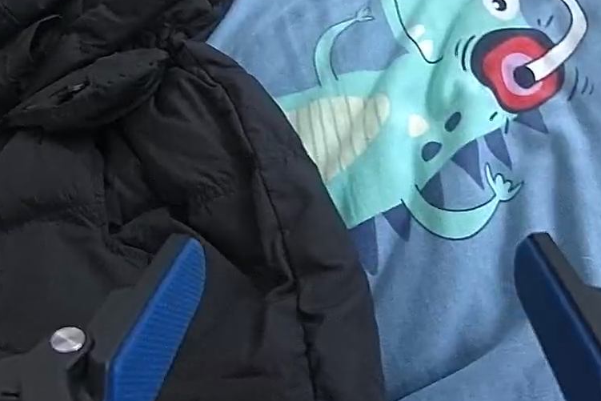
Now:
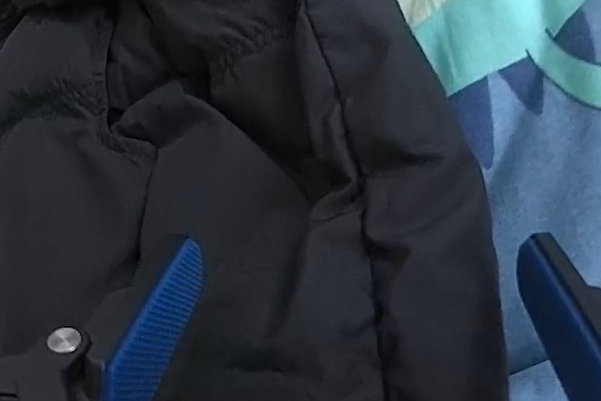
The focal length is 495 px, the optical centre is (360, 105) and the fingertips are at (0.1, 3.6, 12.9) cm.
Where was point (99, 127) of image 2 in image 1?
[103, 236]
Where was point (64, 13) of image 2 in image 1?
[61, 138]
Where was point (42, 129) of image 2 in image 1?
[52, 231]
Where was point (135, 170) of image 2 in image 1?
[134, 269]
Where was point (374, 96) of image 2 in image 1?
[303, 230]
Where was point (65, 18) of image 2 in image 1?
[63, 144]
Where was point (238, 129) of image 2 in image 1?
[212, 245]
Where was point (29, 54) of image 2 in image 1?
[33, 168]
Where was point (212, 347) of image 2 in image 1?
[211, 366]
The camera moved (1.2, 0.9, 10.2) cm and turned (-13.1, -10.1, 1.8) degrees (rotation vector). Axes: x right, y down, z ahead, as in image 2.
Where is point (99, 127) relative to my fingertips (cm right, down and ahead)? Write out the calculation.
Match in image 1: (103, 236)
Lens distortion: too large to triangulate
Estimated depth ~ 20.5 cm
Right of the camera ~ -12.0 cm
Down from the camera ~ 1.0 cm
From the fingertips = (right, down, depth) - fingertips = (-12.0, 1.0, 20.5) - (0.1, 3.6, 12.9) = (-12.1, -2.6, 7.6) cm
Would closing now pinch that exact spot? no
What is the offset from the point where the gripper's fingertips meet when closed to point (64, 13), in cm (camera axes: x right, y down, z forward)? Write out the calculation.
Match in image 1: (61, 138)
Lens distortion: noticeable, but triangulation still works here
Without the rotation = (61, 138) rotated by (13.1, 10.1, -1.8) degrees = (167, 33)
Shift in x = 167 - 64 = 103 px
Pixels from centre = 167 - 360 = -193 px
Depth = (focal length * move right - pixels from centre * move ahead) / shift = (495 * 1.2 - (-193) * 10.2) / 103 = (594 - (-1968.6)) / 103 = 2562.6 / 103 = 24.9 cm
Right of the camera ~ -17.4 cm
Down from the camera ~ -5.4 cm
From the fingertips = (right, down, depth) - fingertips = (-17.4, -5.4, 24.9) - (0.1, 3.6, 12.9) = (-17.5, -9.0, 12.0) cm
Would closing now pinch that exact spot? no
